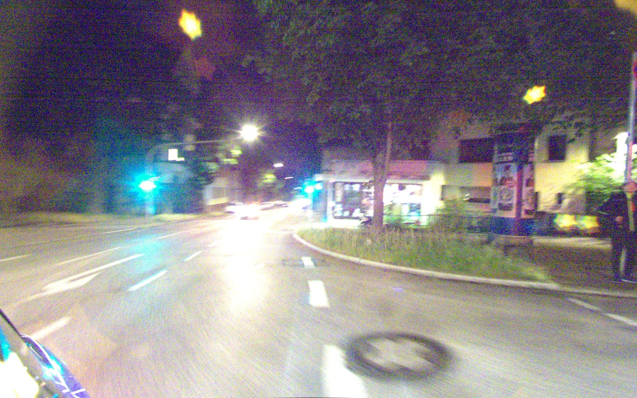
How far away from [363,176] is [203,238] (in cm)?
881

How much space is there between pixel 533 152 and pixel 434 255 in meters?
6.53

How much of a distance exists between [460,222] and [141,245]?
13.8 m

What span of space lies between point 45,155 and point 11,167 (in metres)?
6.78

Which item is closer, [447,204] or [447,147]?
[447,204]

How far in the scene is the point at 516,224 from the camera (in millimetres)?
11417

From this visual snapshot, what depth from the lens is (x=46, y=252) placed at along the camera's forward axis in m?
9.91

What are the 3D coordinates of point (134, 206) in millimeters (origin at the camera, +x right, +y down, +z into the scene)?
(-16447, 760, 30339)

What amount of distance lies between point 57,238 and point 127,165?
61.0 feet

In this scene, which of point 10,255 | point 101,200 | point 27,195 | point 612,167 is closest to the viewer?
point 10,255

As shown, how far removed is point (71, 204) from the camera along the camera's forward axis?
26.9 m

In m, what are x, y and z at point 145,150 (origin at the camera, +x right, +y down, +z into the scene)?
(-13.25, -3.60, 26.03)

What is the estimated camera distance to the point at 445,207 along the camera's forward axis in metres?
19.1

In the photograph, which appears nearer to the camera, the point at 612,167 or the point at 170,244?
the point at 170,244

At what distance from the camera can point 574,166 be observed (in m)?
15.0

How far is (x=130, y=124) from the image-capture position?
81.1ft

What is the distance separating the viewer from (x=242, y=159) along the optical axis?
64.9 meters

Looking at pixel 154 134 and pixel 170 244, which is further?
pixel 154 134

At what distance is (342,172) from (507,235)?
32.5 feet

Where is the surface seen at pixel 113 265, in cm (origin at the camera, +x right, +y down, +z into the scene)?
(-483, 159, 801)

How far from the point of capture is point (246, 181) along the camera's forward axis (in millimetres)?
59965

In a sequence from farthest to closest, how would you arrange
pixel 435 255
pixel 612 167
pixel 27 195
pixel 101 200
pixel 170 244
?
pixel 27 195 > pixel 101 200 > pixel 612 167 > pixel 170 244 > pixel 435 255

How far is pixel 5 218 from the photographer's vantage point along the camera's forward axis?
60.7ft
